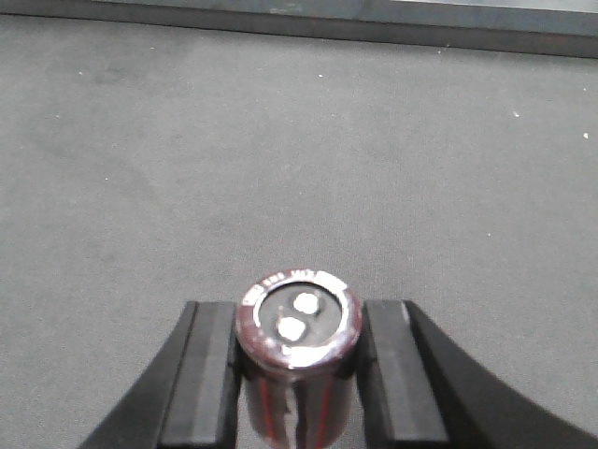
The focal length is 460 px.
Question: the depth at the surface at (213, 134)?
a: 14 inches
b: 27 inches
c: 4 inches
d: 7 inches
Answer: b: 27 inches

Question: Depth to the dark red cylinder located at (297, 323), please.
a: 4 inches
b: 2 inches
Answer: a: 4 inches

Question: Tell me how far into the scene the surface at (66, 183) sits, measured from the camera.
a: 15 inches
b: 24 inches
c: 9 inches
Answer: b: 24 inches

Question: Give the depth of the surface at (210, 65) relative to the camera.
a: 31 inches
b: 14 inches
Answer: a: 31 inches

